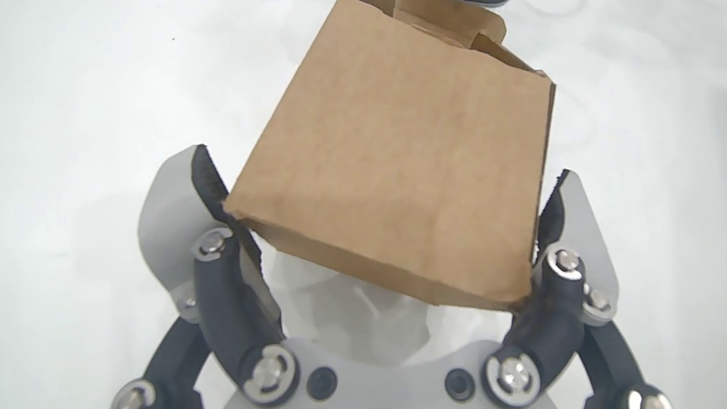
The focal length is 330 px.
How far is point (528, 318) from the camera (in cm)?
7.3
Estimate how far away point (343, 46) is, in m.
0.103
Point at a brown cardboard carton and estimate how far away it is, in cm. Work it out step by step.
Location: (394, 166)
Opposite edges: (286, 90), (538, 194)
Apparent size = sqrt((538 - 286)**2 + (194 - 90)**2) = 273 px
Actual size ~ 8.0 cm
Depth = focal length * actual size / apparent size = 330 * 8.0 / 273 = 9.7 cm
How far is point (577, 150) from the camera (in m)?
0.204
